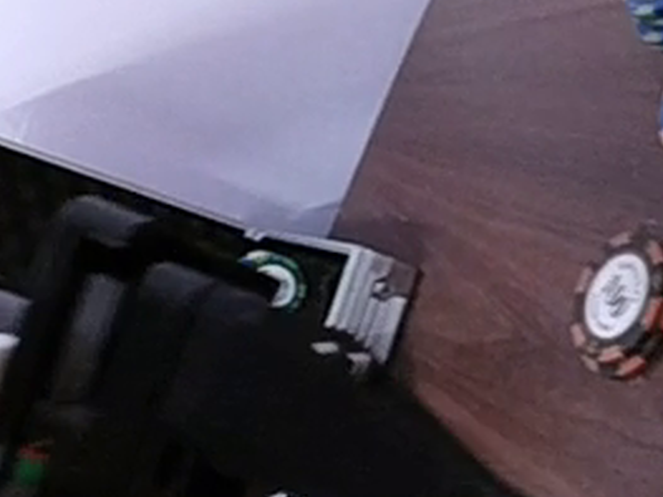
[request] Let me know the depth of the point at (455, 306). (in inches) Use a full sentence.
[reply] Relative to the camera, the point at (455, 306) sits at a depth of 13.5in.
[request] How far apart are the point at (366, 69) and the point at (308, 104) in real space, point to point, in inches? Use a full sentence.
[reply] Measured in 3D, the distance from the point at (366, 69) to the point at (308, 104) is 1.9in.
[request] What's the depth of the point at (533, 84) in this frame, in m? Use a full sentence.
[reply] The estimated depth of the point at (533, 84) from the camera is 0.348m.
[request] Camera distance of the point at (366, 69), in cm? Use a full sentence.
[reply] The point at (366, 69) is at a depth of 58.9cm.
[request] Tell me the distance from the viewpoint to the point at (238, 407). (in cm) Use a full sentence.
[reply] In this image, the depth of the point at (238, 407) is roughly 11.0cm.
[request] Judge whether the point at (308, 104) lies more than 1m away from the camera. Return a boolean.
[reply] false
